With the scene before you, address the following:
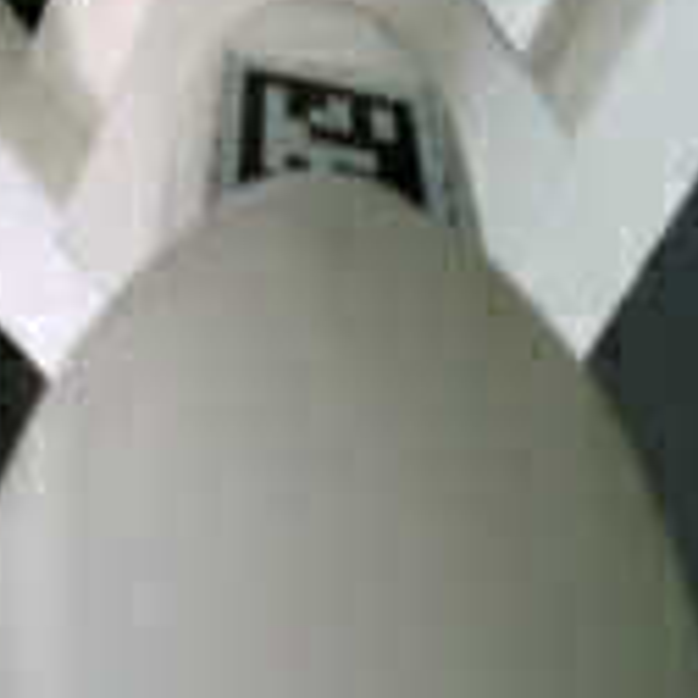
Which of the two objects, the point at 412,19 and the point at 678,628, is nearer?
the point at 678,628

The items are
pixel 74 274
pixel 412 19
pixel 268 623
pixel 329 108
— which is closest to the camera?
pixel 268 623

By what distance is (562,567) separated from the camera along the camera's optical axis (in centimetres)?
6.5

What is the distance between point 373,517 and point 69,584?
0.071 ft

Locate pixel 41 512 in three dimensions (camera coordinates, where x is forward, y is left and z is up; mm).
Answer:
(63, 23, -7)

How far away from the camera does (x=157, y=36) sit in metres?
0.121

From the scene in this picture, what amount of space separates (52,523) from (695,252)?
0.173m

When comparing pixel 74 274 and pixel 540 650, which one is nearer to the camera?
pixel 540 650

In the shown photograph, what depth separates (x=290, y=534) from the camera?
6.1cm

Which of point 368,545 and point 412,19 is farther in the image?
point 412,19

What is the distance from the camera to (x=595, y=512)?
0.224ft

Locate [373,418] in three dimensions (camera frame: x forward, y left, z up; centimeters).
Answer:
(6.5, -0.2, -0.3)

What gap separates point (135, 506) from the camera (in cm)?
6.1

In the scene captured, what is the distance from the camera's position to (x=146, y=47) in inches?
4.81

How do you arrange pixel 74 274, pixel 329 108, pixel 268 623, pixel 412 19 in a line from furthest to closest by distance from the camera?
pixel 74 274 → pixel 412 19 → pixel 329 108 → pixel 268 623

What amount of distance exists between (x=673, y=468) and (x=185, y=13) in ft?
0.483

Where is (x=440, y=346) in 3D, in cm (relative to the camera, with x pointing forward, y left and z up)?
(6.8, -0.7, 0.0)

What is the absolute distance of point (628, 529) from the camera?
0.070 metres

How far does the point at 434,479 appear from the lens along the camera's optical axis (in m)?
0.064

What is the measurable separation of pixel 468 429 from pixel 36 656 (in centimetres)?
3.2

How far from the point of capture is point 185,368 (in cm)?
6.5

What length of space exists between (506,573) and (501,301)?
0.014m

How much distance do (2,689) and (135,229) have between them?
0.073 m
